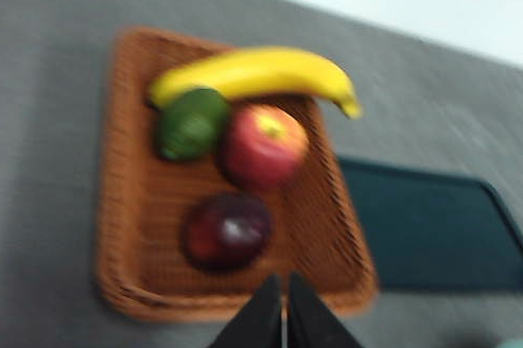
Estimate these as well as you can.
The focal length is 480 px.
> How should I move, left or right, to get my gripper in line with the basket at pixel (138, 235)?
left
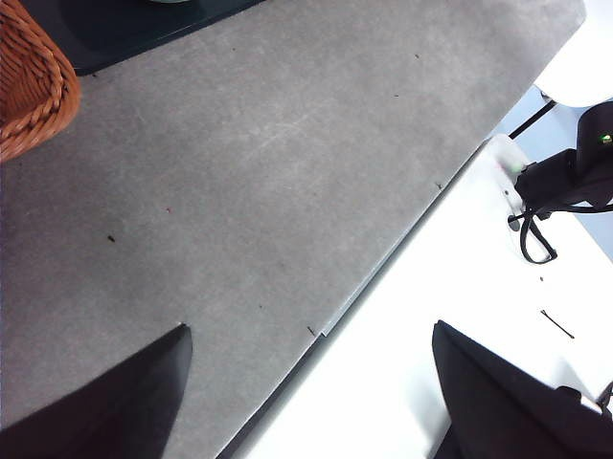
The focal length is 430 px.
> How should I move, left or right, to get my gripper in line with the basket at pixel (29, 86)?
left
